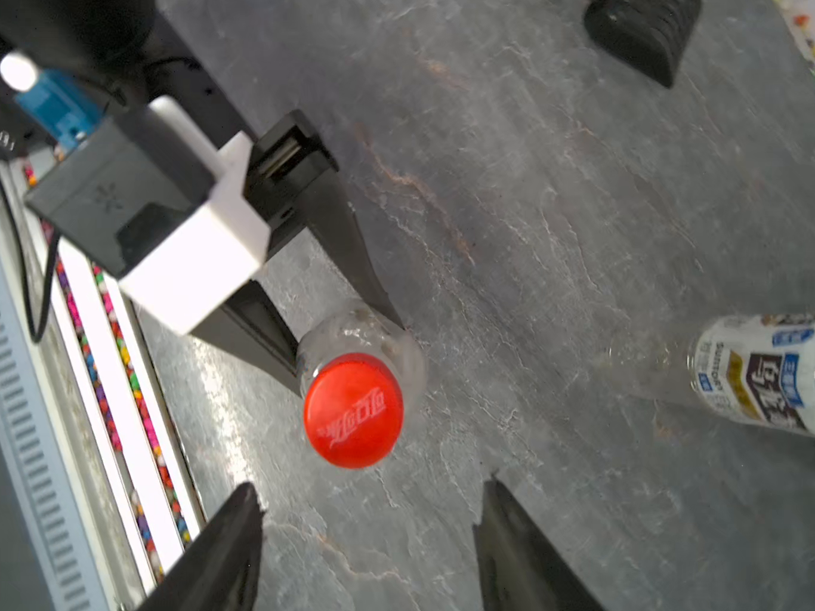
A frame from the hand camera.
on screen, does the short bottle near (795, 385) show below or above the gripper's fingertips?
above
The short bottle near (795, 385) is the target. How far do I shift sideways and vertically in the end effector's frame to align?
9 inches to the right, 2 inches down
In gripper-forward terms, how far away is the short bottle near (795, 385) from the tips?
approximately 4 inches
